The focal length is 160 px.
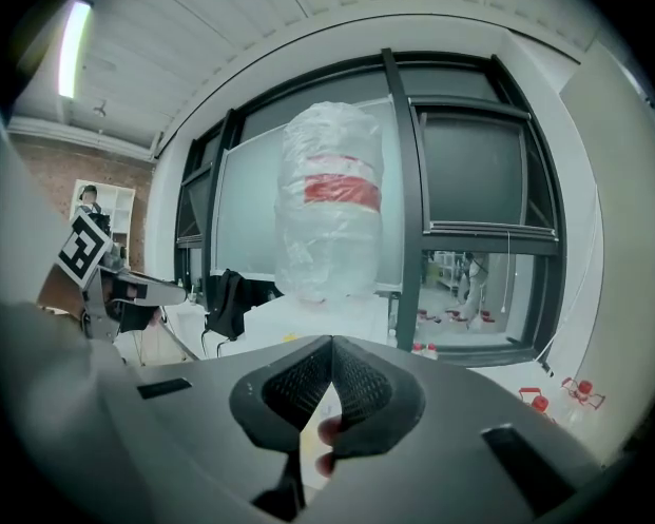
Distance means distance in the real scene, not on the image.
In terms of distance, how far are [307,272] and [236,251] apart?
123.8 centimetres

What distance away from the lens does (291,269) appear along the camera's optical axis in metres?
0.309

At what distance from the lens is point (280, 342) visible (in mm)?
289

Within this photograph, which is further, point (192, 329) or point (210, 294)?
point (210, 294)

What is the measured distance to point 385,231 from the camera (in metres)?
0.802

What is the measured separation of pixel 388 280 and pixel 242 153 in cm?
167.0

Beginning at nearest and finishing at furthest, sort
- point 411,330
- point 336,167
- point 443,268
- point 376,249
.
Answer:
1. point 336,167
2. point 376,249
3. point 411,330
4. point 443,268

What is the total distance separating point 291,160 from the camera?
0.302 m

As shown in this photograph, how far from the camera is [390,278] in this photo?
2.671ft

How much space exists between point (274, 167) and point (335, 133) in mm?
1046

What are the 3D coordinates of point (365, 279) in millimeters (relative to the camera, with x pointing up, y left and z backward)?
(-37, -78, -320)

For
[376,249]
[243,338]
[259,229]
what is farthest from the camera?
[259,229]

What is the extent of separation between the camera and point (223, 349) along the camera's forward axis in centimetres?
86.3

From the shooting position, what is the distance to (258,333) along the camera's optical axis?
1.025 feet

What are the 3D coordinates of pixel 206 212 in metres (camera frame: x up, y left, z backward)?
(0.470, 1.174, -1.301)

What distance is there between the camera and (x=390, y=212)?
0.783m

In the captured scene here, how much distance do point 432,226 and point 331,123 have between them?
0.639 m

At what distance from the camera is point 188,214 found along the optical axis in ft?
5.537

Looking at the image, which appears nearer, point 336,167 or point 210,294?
point 336,167

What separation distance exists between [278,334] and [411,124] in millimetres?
1097

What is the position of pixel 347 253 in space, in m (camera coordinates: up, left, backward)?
(0.015, -0.036, -0.288)

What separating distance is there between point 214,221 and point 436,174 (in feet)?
5.957

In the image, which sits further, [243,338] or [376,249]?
[243,338]
